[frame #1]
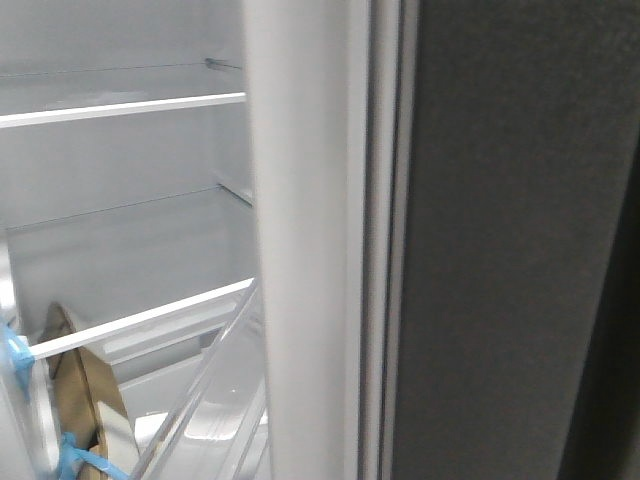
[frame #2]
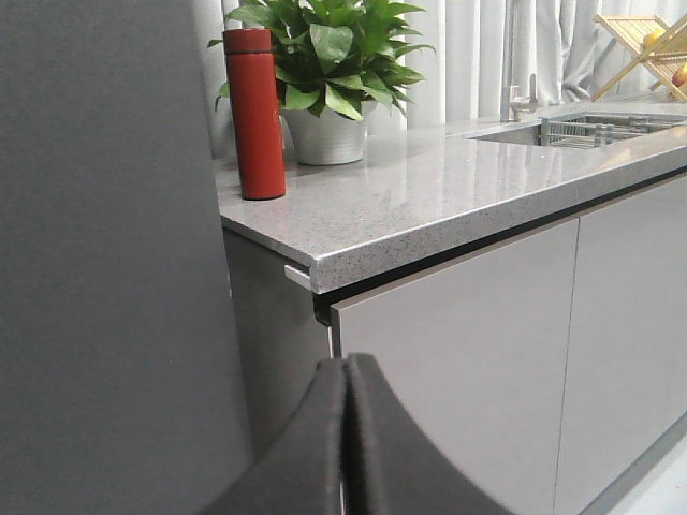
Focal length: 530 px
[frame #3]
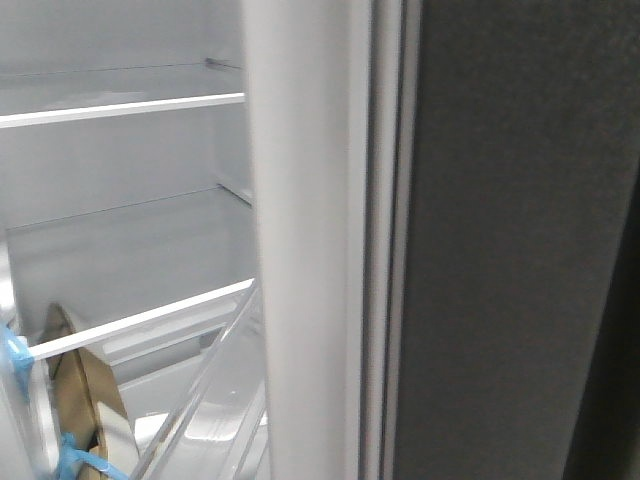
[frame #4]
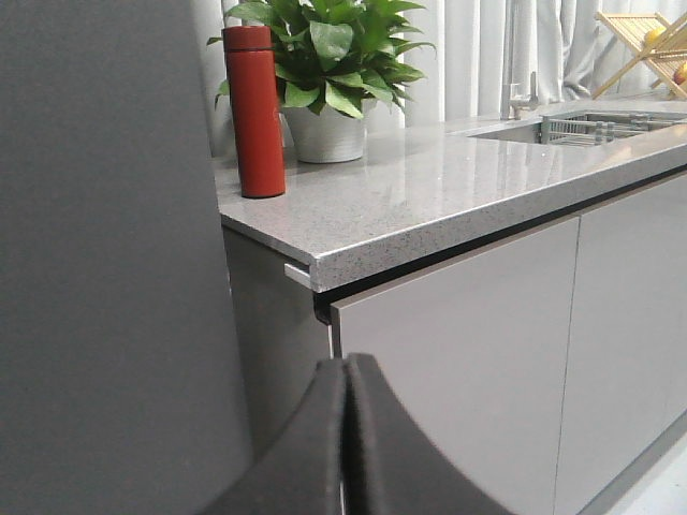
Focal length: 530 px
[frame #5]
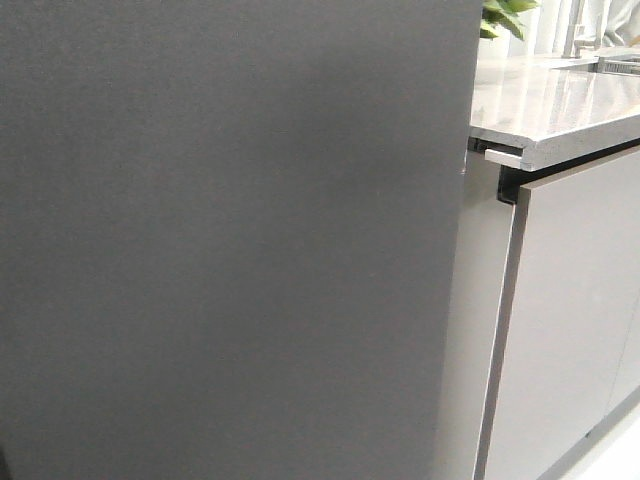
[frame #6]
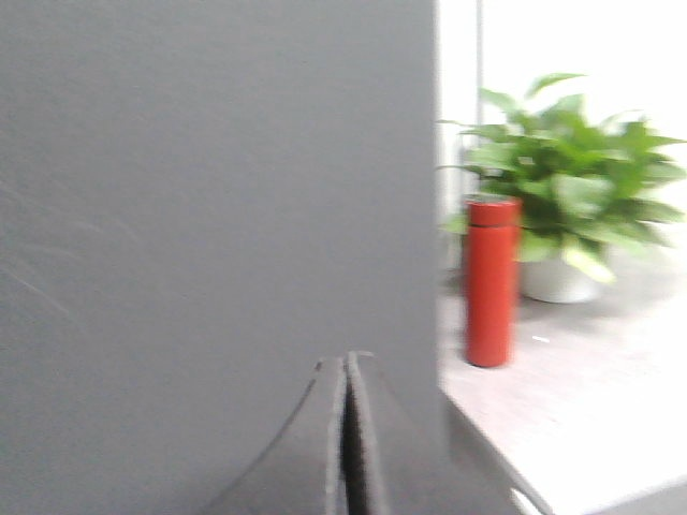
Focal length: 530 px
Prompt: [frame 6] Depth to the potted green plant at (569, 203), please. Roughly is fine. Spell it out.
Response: Thirty-one inches.

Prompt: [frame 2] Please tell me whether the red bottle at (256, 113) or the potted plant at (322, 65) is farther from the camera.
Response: The potted plant.

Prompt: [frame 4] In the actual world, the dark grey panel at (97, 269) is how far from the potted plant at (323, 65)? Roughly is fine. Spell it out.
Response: Twenty-three inches.

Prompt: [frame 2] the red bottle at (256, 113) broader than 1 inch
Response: Yes.

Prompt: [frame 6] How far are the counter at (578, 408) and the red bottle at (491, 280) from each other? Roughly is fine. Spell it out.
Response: Seven inches.

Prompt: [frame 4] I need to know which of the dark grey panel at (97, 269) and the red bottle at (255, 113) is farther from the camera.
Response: The red bottle.

